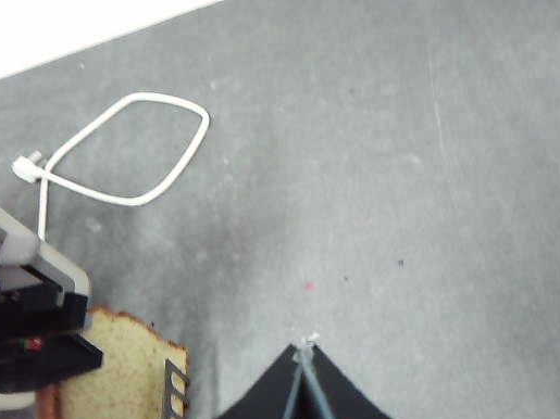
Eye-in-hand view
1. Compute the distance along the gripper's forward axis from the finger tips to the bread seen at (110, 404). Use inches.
Something like 6.5 in.
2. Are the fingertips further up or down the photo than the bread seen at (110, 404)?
In the photo, the fingertips appear further up.
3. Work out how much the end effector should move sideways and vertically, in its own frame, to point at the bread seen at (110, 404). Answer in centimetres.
To center the bread seen at (110, 404) on the tool axis, the gripper moves 13.8 cm to the left and 14.4 cm down.
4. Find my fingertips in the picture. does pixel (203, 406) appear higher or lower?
In the picture, pixel (203, 406) appears lower than the fingertips.
